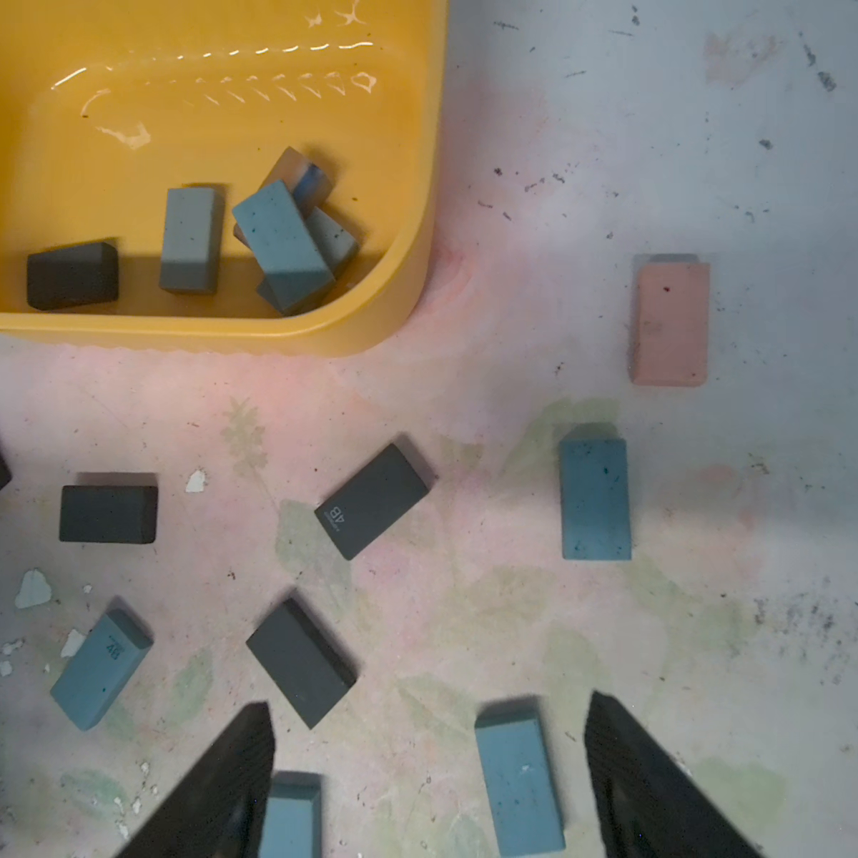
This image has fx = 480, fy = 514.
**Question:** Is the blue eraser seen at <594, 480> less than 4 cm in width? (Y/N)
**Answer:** Y.

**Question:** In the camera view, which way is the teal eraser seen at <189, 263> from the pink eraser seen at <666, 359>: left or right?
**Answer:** Left.

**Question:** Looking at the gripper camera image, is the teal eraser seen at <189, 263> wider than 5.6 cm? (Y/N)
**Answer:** N.

